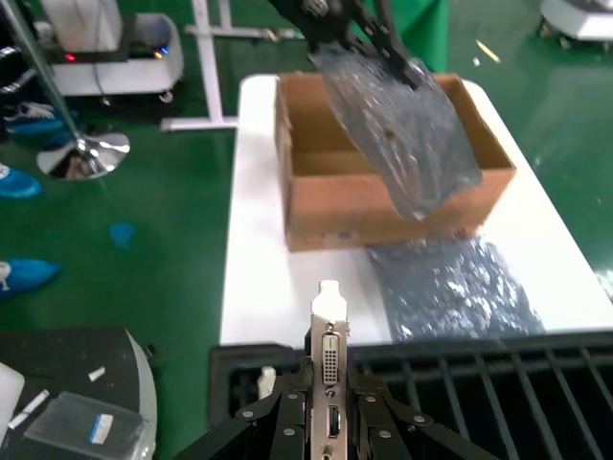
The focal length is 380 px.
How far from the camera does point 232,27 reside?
2439mm

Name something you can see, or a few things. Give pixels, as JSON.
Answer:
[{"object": "bracket", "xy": [329, 335]}]

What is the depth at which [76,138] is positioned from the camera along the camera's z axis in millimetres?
1605

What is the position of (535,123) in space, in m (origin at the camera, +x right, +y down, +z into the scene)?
(1.278, -0.614, 2.089)

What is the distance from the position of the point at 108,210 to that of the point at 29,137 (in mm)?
639

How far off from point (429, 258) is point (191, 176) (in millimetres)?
1285

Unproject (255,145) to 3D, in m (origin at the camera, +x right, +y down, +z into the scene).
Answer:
(-0.106, -0.174, 0.749)

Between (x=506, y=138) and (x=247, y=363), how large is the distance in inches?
28.92

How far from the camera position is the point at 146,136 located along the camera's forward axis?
1759 mm

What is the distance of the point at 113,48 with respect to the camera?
1.756 meters

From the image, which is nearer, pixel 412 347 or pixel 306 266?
pixel 412 347

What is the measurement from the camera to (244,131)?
0.772 m

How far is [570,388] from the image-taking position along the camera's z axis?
1.310ft

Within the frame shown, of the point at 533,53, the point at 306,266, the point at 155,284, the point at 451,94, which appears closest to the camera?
the point at 306,266

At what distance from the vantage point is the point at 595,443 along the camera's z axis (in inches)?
13.69

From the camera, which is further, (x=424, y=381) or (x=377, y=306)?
(x=377, y=306)

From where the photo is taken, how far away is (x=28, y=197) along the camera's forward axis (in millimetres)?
1485

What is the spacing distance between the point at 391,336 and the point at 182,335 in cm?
87.0
